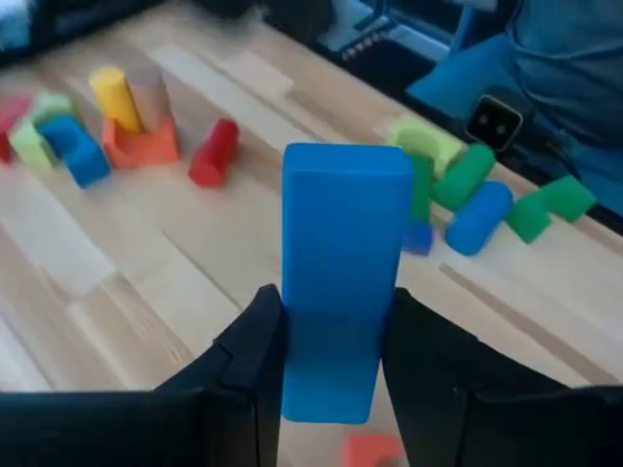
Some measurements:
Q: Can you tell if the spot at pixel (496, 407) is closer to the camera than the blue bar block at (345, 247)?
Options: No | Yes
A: Yes
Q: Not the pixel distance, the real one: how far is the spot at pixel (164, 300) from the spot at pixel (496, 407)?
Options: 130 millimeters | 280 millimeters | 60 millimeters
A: 280 millimeters
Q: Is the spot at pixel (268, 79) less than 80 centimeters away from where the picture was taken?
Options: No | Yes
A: Yes
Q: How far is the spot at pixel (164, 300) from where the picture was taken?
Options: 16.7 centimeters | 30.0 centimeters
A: 30.0 centimeters
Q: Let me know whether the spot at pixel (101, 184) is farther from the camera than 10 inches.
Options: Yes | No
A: Yes
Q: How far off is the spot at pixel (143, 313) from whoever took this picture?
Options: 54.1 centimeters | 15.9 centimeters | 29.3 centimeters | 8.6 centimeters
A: 29.3 centimeters
